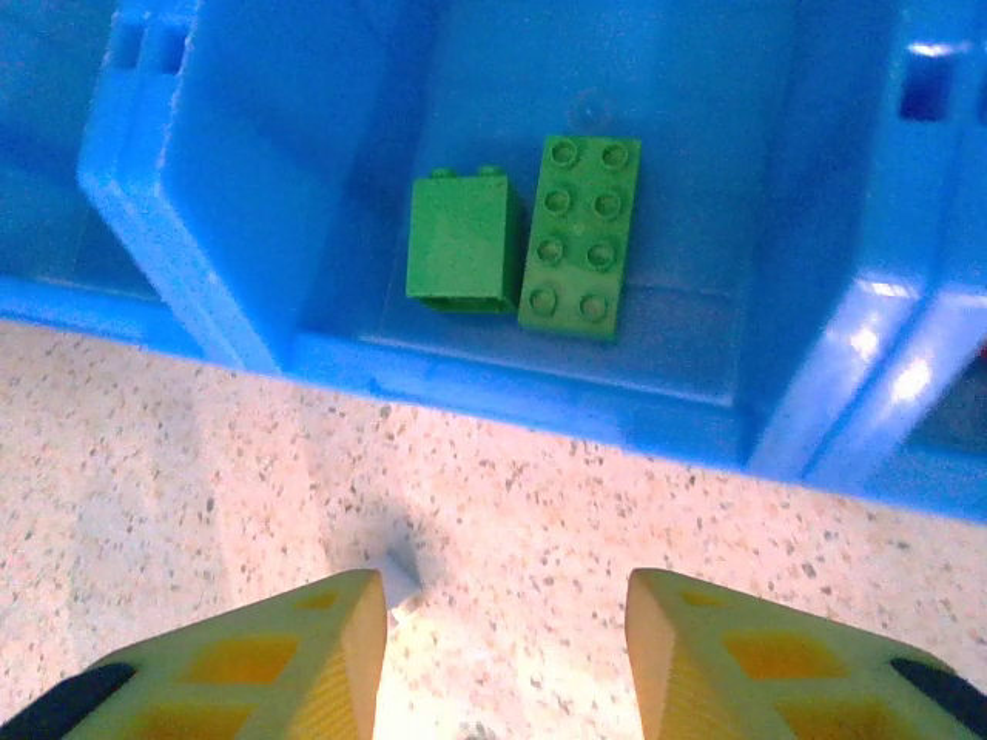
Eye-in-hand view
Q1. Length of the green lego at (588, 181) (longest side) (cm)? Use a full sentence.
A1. Measured along its longest side, the green lego at (588, 181) is about 6.3 centimetres.

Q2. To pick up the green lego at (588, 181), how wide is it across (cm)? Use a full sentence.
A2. The width across the green lego at (588, 181) works out to 3.0 centimetres.

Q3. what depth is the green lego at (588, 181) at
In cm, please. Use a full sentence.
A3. From the viewpoint of this photo, the green lego at (588, 181) is 19.3 centimetres away.

